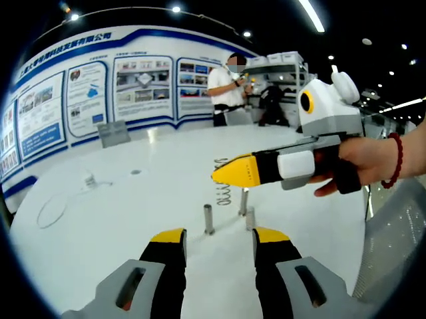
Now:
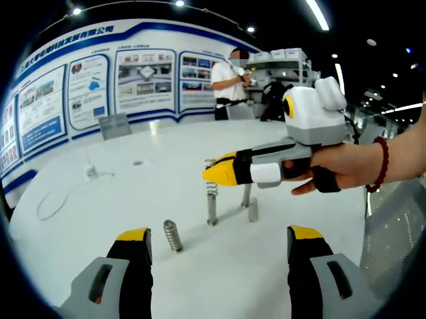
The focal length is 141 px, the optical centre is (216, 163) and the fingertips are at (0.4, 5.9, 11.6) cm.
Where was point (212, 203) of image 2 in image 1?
[209, 213]
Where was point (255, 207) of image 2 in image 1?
[252, 216]
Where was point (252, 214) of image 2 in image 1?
[249, 222]
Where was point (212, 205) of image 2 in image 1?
[208, 216]
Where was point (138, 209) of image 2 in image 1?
[137, 219]
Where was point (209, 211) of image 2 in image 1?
[206, 221]
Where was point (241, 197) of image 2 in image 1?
[238, 206]
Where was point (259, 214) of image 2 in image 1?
[256, 222]
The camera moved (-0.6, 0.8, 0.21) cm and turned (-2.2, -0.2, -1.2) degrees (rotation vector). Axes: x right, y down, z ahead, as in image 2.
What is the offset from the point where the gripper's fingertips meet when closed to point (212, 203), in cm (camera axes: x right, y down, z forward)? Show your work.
Same point in image 1: (209, 213)
Lens distortion: small
With the camera's turn undone = (209, 213) rotated by (2.2, 0.2, 1.2) degrees = (209, 207)
Disparity in y = 207 − 203 = 4 px, too small to triangulate
Depth ≈ 19.4 cm
Right of the camera = (x − centre x) × depth / focal length = (212 − 216) × 19.4 / 141 = -0.6 cm
Down from the camera = (y − centre y) × depth / focal length = (203 − 163) × 19.4 / 141 = 5.5 cm
Offset = (right, down, depth) − fingertips = (-0.6, 5.5, 19.4) − (0.4, 5.9, 11.6) = (-1.0, -0.4, 7.8) cm
Between the fingers? no
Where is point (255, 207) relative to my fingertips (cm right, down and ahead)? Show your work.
Same point in image 1: (252, 216)
Lens distortion: small
With the camera's turn undone = (252, 216) rotated by (2.2, 0.2, 1.2) degrees = (251, 211)
Disparity in x = 251 − 255 = -4 px, too small to triangulate
Depth ≈ 24.1 cm
Right of the camera ≈ 7.0 cm
Down from the camera ≈ 8.1 cm
Offset = (right, down, depth) − fingertips = (7.0, 8.1, 24.1) − (0.4, 5.9, 11.6) = (6.6, 2.2, 12.5) cm
Between the fingers? no
